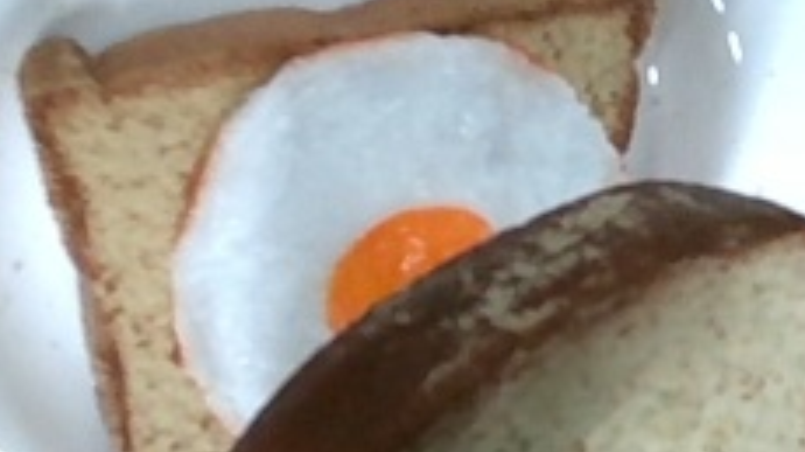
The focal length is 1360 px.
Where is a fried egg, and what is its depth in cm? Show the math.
Position in the image: (376, 155)
Opposite edges: (177, 302), (537, 65)
Span in the image = √((537 − 177)² + (302 − 65)²) = 431 px
Physical span ≈ 7.5 cm
Depth = focal length × physical span / span in the image = 1360 × 7.5 / 431 = 23.7 cm
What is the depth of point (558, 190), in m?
0.240
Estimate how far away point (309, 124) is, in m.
0.224
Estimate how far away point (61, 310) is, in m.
0.256
